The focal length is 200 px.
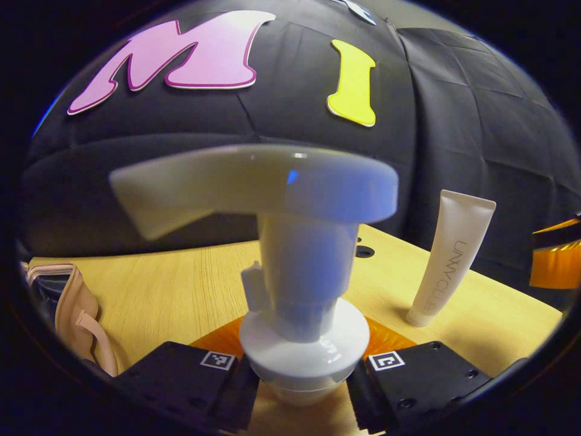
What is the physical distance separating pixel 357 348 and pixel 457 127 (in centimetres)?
80.2

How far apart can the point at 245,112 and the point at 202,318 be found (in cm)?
33.6

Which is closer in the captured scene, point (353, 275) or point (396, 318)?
point (396, 318)

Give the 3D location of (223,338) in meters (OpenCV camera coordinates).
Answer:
(-0.040, 0.077, 0.087)

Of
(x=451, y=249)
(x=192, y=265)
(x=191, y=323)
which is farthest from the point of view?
(x=192, y=265)

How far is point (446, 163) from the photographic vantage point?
47.4cm

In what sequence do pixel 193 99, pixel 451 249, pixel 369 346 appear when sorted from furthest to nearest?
pixel 193 99 > pixel 451 249 > pixel 369 346

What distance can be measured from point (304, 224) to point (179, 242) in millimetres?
357

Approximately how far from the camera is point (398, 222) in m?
0.579

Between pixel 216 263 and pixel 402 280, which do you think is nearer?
pixel 402 280

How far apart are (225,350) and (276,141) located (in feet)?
1.091

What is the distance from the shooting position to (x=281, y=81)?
27.1 centimetres

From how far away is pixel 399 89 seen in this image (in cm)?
41.1

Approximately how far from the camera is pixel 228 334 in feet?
0.305

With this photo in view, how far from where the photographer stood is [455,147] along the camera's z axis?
44.9 centimetres

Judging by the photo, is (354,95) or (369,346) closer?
(369,346)

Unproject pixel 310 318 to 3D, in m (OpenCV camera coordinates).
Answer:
(0.007, 0.045, 0.067)

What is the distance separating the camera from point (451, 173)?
473 millimetres

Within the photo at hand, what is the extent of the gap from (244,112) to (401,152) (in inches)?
17.90

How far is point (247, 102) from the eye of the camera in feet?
0.870

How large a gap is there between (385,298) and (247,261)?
22.6 centimetres

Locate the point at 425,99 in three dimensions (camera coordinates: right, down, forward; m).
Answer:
(0.468, -0.498, 0.445)

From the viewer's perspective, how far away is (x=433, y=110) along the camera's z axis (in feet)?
1.466
